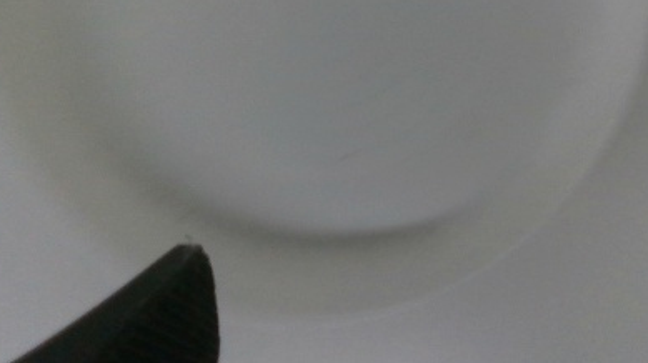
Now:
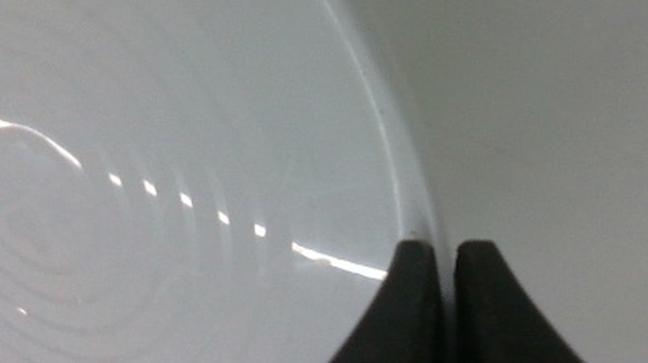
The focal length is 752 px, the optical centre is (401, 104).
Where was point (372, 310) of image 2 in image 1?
on the gripper
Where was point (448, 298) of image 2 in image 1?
on the gripper
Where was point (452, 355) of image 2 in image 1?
on the gripper
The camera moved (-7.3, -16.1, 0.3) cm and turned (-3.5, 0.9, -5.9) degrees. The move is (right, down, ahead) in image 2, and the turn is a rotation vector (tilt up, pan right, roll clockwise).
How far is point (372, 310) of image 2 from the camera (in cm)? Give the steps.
Same point in image 1: it moves with the camera, so can't triangulate
Depth: about 9.4 cm
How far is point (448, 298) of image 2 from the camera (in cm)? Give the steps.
Same point in image 1: it moves with the camera, so can't triangulate
Depth: about 11.3 cm
